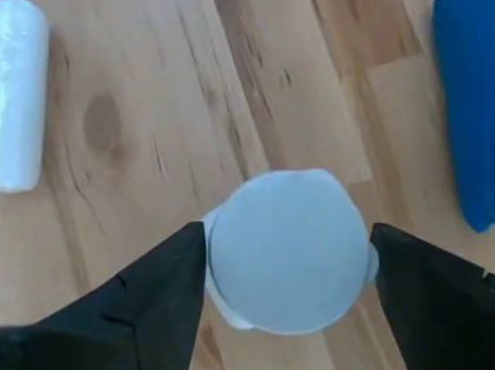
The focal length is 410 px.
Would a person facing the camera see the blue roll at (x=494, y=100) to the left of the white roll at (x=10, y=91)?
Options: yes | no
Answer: yes
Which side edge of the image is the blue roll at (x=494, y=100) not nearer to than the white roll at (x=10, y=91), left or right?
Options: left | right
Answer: left
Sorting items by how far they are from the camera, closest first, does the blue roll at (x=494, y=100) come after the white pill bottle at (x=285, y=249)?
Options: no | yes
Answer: yes
